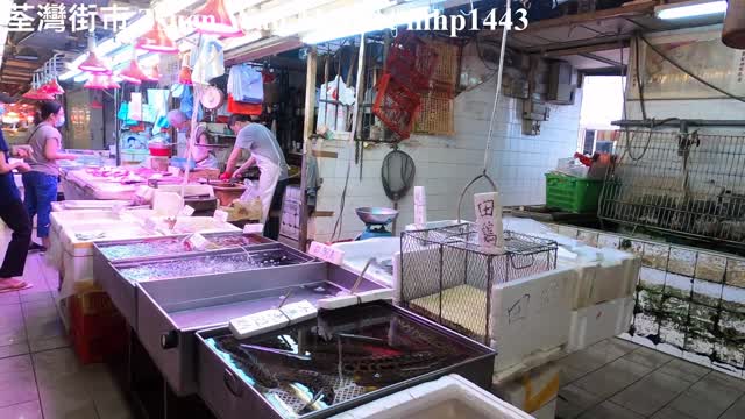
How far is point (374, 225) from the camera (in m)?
3.932
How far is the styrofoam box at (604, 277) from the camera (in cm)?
227.5
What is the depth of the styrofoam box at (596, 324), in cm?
225.0
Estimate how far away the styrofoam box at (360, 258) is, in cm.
267.4
